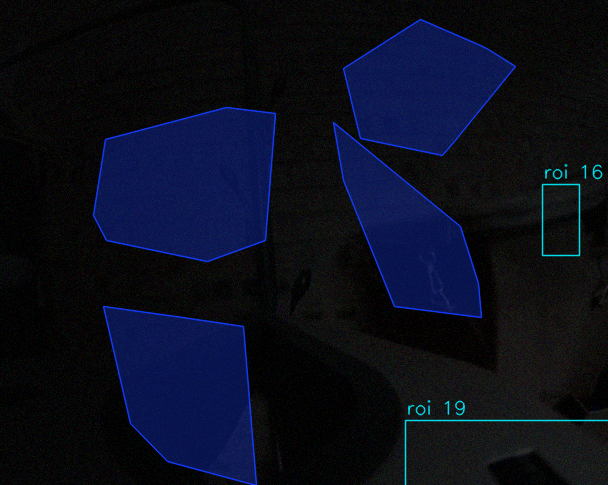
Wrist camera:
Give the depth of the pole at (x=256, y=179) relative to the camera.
approximately 31.3cm
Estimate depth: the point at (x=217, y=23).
approximately 52.3cm
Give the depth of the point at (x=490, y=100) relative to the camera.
approximately 62.6cm
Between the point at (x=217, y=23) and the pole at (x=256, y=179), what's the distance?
approximately 62.2cm
